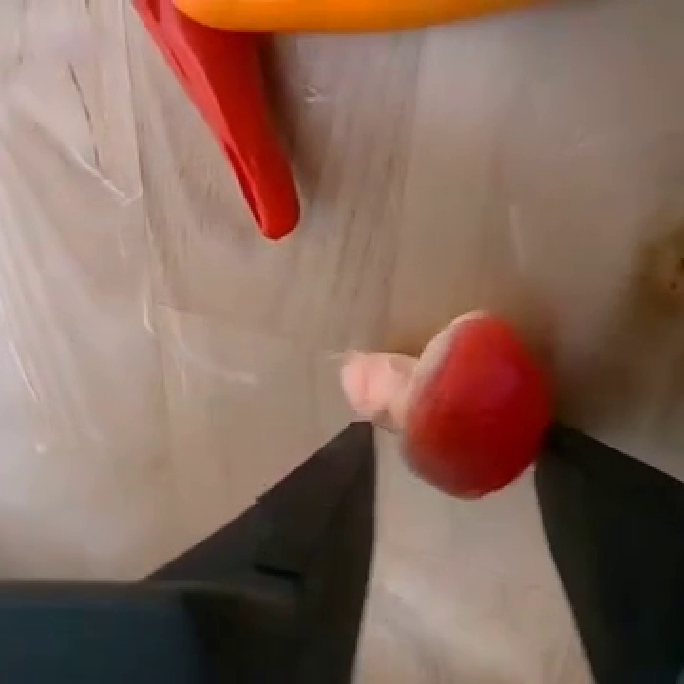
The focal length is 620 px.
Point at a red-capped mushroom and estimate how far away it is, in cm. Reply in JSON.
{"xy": [460, 398], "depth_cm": 8.5}
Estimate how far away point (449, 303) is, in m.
0.099
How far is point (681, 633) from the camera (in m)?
0.060
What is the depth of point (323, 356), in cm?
11.1
